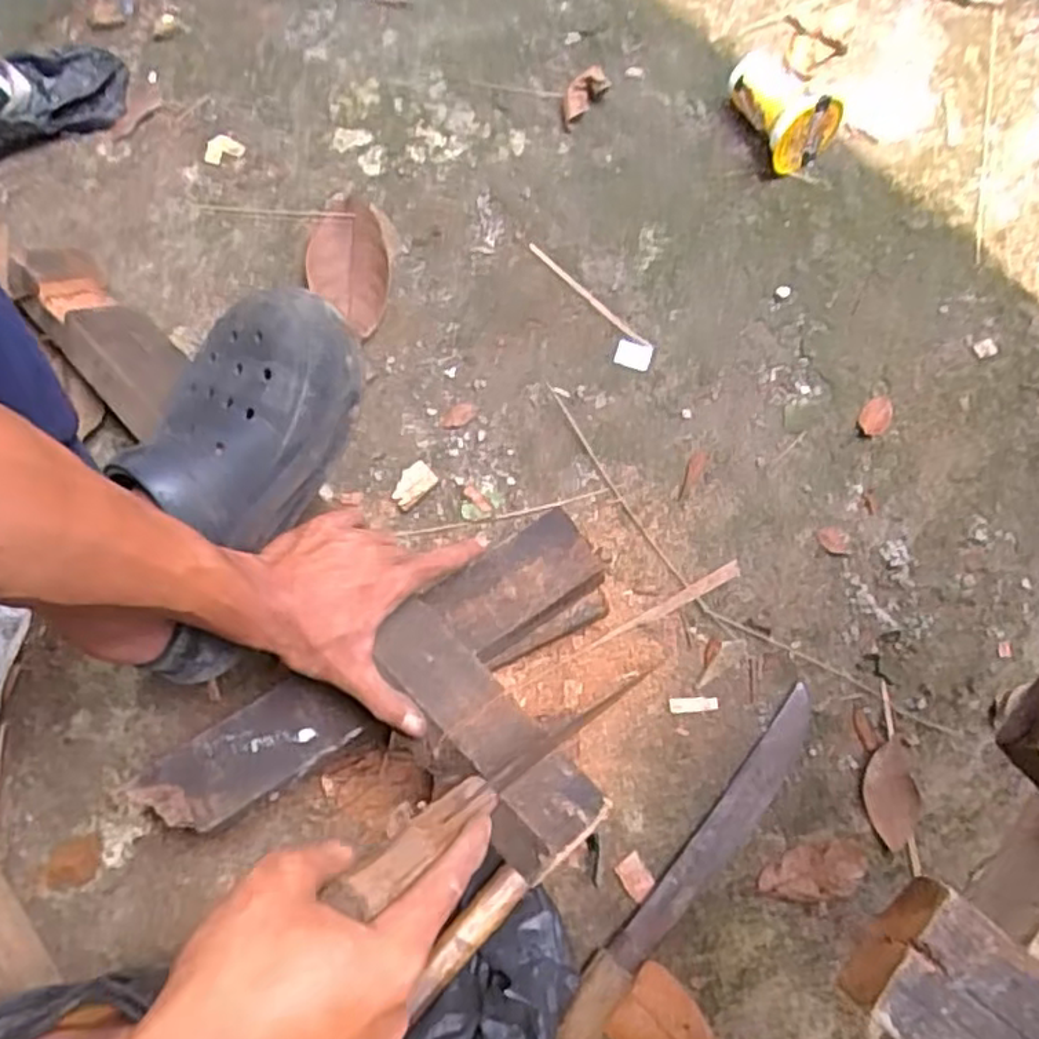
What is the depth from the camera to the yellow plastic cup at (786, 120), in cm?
74.4
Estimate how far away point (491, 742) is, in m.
0.511
